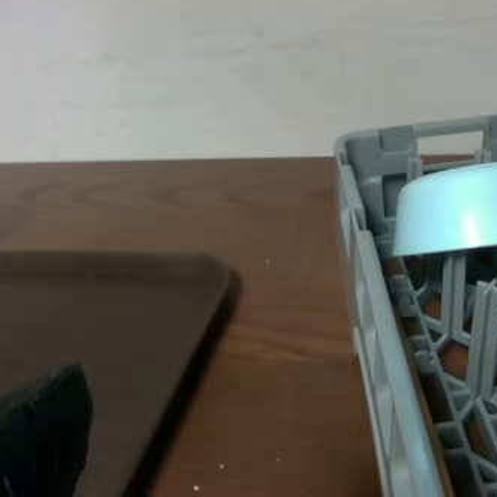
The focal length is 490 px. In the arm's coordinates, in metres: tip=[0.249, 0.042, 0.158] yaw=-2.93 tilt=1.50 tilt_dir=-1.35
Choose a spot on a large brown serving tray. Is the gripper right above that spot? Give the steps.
Large brown serving tray: at (9, 316)
Where the gripper would land: below the image
Error right in the image ~ -0.286 m
Error up in the image ~ 0.254 m
Image right, in the arm's axes = (cos(yaw), sin(yaw)) = (cos(-2.93), sin(-2.93)) = (-0.978, -0.210)
Image up, in the arm's axes = (-sin(yaw), cos(yaw)) = (0.210, -0.978)
Move = error right * image right + error up * image up = -0.286 * (-0.978, -0.210) + 0.254 * (0.210, -0.978) = (0.333, -0.188) m
New position = tip + move = (0.249, 0.042) + (0.333, -0.188) = (0.582, -0.146) m
Distance to move = sqrt(0.333**2 + (-0.188)**2) = 0.382 m
Lined up (within 0.02 m)? 0.382 >= 0.02, so no
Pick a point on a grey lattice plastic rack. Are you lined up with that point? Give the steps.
Grey lattice plastic rack: at (493, 416)
Where the gripper would land: below the image
Error right in the image ~ 0.077 m
Error up in the image ~ 0.122 m
Image right, in the arm's axes = (cos(yaw), sin(yaw)) = (cos(-2.93), sin(-2.93)) = (-0.978, -0.210)
Image up, in the arm's axes = (-sin(yaw), cos(yaw)) = (0.210, -0.978)
Move = error right * image right + error up * image up = 0.077 * (-0.978, -0.210) + 0.122 * (0.210, -0.978) = (-0.050, -0.135) m
New position = tip + move = (0.249, 0.042) + (-0.050, -0.135) = (0.199, -0.093) m
Distance to move = sqrt((-0.050)**2 + (-0.135)**2) = 0.144 m
Lined up (within 0.02 m)? 0.144 >= 0.02, so no
